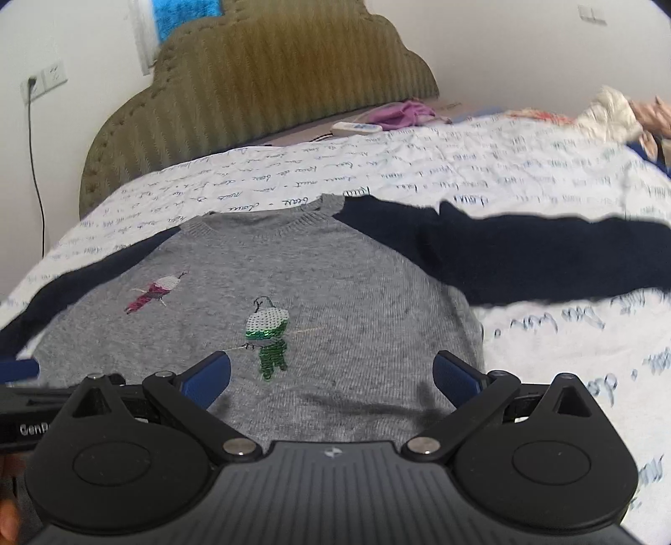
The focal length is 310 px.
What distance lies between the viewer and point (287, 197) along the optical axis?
1.430 feet

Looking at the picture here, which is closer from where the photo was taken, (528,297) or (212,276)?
(528,297)

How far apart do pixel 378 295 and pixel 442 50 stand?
7.374ft

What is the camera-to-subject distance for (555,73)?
3.906 ft

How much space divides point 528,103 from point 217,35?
5.761 ft

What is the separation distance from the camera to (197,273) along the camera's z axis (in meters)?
0.30

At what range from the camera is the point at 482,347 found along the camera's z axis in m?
0.18

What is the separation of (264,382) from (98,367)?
154 mm

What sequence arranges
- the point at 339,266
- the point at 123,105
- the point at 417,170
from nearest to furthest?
the point at 339,266
the point at 417,170
the point at 123,105

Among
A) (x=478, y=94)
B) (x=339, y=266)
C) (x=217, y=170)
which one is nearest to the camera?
(x=339, y=266)

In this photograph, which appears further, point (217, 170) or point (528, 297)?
point (217, 170)

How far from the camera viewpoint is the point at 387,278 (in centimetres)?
25.0

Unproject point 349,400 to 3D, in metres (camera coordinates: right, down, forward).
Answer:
(0.008, 0.062, 0.156)

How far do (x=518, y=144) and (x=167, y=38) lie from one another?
44.98 inches

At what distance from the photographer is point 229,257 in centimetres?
31.7

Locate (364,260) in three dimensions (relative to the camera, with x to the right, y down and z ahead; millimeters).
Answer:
(27, -18, 275)

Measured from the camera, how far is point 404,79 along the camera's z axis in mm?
1572

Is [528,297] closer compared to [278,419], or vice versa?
[278,419]

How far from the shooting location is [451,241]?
26.7 cm

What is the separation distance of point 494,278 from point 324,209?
0.22 m

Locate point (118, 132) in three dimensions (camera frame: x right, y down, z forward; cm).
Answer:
(-70.3, -48.9, 76.3)

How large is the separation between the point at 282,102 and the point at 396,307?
121.8 centimetres

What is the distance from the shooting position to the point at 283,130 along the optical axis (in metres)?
1.20
